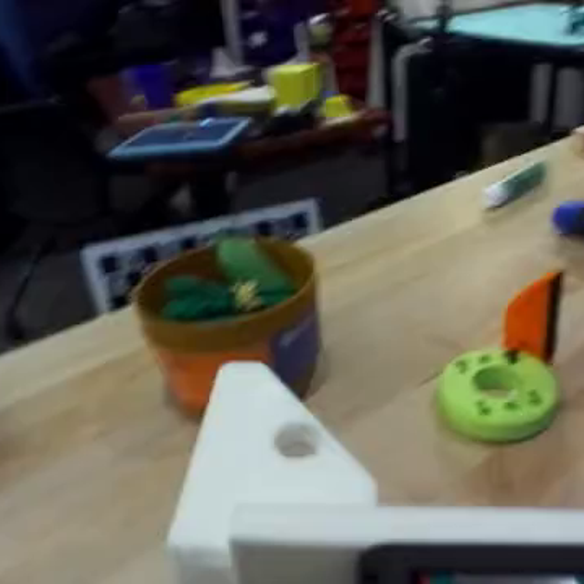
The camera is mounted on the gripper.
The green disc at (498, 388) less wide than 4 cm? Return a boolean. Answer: False
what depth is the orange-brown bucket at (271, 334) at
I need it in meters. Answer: About 0.421 m.
